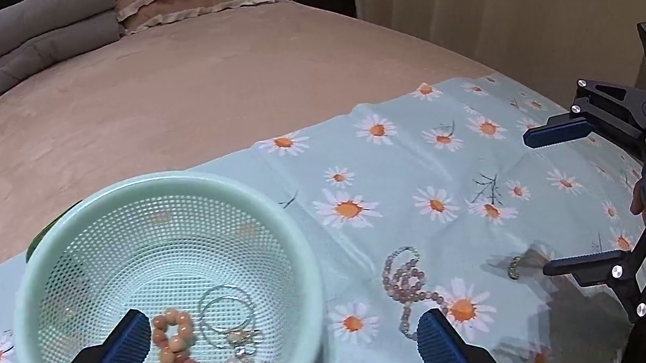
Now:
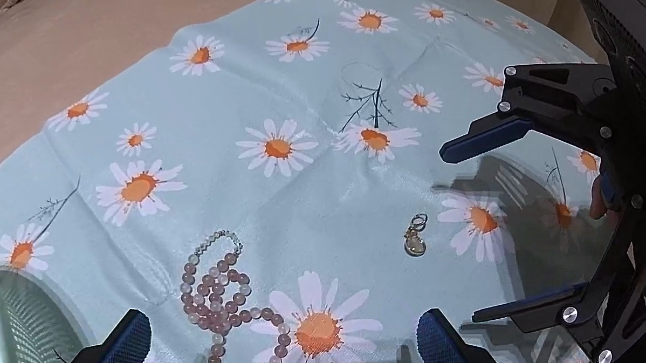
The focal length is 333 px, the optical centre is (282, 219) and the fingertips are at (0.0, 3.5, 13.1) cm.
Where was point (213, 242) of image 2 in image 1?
[402, 252]
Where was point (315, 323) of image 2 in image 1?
[461, 304]
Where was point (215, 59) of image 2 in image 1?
[389, 135]
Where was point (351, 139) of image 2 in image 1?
[478, 208]
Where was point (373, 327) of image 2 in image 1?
[492, 310]
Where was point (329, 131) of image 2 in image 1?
[466, 201]
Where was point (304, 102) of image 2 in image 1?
[450, 179]
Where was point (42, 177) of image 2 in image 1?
[261, 182]
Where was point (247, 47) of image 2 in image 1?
[410, 132]
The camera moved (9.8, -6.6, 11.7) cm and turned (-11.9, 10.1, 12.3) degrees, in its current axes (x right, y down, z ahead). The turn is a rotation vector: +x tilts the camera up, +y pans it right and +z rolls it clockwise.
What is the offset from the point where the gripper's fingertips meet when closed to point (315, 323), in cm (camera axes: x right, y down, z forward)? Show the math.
Same point in image 1: (461, 304)
Lens distortion: large, but it mostly cancels out here
Without the rotation = (461, 304) rotated by (11.9, -10.1, -12.3) degrees = (394, 200)
Shift in y = 200 − 323 = -123 px
Pixels from centre = 200 − 219 = -19 px
Depth = (focal length × move down − pixels from centre × move ahead) ÷ shift = (333 × (-6.6) − (-19) × 11.7) ÷ (-123) = (-2197.8 − (-222.3)) ÷ (-123) = -1975.5 ÷ (-123) = 16.1 cm
Right of the camera ≈ 1.7 cm
Down from the camera ≈ 5.2 cm
Offset = (right, down, depth) − fingertips = (1.7, 5.2, 16.1) − (0.0, 3.5, 13.1) = (1.7, 1.7, 3.0) cm
Between the fingers? no
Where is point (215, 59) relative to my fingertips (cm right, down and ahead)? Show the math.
Same point in image 1: (389, 135)
Lens distortion: too large to triangulate
Depth ≈ 28.9 cm
Right of the camera ≈ -6.4 cm
Down from the camera ≈ -15.4 cm
Offset = (right, down, depth) − fingertips = (-6.4, -15.4, 28.9) − (0.0, 3.5, 13.1) = (-6.4, -18.9, 15.8) cm
Between the fingers? no
